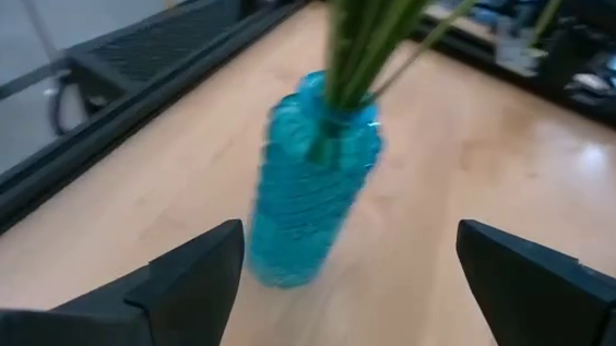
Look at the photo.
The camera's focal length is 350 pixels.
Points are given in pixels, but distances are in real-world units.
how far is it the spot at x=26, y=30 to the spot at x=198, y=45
about 131.1 cm
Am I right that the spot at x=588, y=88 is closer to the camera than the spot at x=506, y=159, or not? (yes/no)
no
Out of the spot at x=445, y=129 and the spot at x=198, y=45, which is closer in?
the spot at x=445, y=129
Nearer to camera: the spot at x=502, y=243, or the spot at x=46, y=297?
the spot at x=502, y=243
